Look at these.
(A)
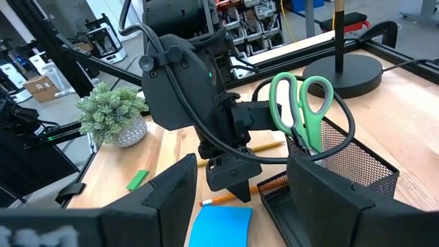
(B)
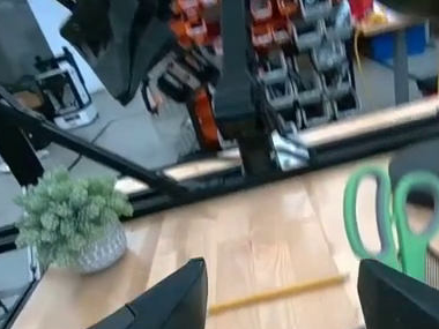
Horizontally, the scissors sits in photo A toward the right.
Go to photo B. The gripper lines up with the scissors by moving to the right.
